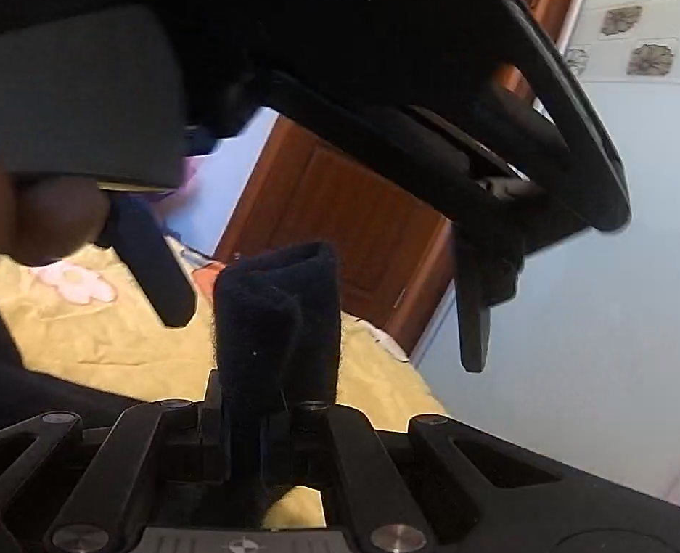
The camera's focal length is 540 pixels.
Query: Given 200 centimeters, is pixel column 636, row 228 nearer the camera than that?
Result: Yes
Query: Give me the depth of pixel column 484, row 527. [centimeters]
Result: 6.2 centimeters
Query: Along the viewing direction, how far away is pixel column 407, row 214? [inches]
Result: 92.5 inches
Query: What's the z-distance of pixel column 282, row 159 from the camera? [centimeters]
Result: 212.5 centimeters
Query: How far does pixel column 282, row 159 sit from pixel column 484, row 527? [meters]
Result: 2.137 meters
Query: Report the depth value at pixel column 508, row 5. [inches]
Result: 3.1 inches
